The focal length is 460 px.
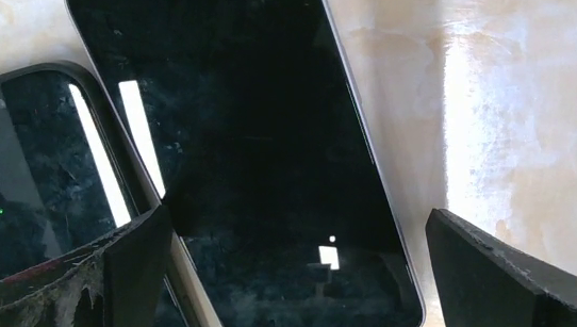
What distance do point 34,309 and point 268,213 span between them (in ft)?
0.26

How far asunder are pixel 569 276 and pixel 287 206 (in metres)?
0.08

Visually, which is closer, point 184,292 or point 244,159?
point 244,159

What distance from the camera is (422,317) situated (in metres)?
0.16

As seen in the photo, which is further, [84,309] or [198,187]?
[198,187]

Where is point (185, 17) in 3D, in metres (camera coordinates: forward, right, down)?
(0.128, -0.028, -0.040)

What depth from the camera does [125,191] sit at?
14.7 cm

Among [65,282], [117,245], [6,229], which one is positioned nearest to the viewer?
[65,282]

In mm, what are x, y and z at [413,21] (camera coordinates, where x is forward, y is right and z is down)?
(133, 37, -42)

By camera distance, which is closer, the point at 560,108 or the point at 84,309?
the point at 84,309

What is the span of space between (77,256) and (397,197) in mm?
96

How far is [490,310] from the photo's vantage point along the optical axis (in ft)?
0.32

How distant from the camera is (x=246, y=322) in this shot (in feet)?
0.53

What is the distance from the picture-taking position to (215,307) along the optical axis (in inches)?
6.34

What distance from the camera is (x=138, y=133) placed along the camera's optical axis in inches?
5.56

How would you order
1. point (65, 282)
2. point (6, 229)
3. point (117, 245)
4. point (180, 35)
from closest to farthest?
point (65, 282) < point (117, 245) < point (180, 35) < point (6, 229)

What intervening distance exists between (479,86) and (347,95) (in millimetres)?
42

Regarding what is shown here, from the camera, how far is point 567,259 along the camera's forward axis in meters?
0.15

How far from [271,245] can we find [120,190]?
0.05 m

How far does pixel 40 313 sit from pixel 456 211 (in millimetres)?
122

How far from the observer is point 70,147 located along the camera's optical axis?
0.14 meters

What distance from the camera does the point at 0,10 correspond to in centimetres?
14.1

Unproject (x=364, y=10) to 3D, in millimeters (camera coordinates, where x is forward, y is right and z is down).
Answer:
(133, 22, -45)
